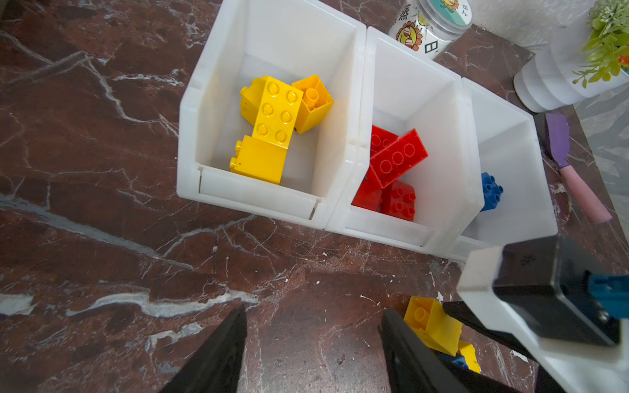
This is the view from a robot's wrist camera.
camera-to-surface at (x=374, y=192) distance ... 9.3 inches
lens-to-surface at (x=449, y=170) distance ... 8.7 inches
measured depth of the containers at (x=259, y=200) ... 6.9 inches
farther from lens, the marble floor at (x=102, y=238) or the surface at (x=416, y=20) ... the surface at (x=416, y=20)
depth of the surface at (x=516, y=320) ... 3.9 inches
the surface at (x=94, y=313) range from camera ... 6.0 inches
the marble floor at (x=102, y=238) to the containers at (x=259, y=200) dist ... 4.7 inches
